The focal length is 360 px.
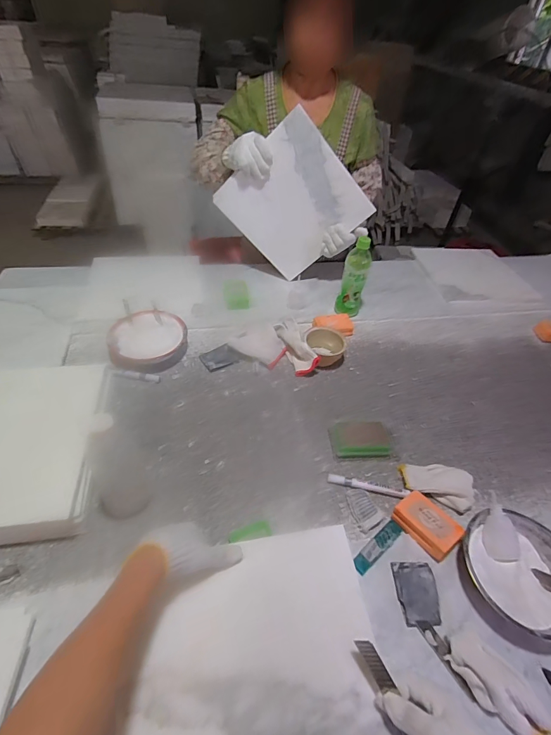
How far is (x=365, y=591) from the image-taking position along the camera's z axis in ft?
1.693

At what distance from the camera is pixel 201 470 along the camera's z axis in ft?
2.073

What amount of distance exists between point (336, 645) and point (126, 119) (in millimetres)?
2642

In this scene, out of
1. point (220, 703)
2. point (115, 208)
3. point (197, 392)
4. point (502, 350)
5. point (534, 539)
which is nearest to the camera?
point (220, 703)

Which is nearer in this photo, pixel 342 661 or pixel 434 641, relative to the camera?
pixel 342 661

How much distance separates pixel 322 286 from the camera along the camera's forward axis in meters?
1.098

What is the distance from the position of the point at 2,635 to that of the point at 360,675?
0.433m

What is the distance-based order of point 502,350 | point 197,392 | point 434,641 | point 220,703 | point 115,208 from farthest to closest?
point 115,208 > point 502,350 > point 197,392 > point 434,641 > point 220,703

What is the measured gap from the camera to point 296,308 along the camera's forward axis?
99.0 centimetres

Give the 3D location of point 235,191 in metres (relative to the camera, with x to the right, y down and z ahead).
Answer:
(-0.100, -0.446, 0.918)

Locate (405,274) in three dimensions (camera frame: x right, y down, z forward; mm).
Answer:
(424, -305, 1183)

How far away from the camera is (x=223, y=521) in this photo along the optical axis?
1.911ft

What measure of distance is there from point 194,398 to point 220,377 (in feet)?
0.252

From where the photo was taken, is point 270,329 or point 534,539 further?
point 270,329

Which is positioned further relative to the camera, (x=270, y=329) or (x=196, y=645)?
(x=270, y=329)

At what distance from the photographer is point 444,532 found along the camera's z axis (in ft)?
1.812

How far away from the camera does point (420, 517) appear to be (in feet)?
1.865

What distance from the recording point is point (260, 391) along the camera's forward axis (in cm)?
77.2

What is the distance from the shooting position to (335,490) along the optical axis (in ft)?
2.065

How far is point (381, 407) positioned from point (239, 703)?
0.536m

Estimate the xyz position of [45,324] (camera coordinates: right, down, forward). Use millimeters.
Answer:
(-531, -99, 838)

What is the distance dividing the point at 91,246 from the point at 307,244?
2.124m

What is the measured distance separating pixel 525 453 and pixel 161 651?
0.712 metres
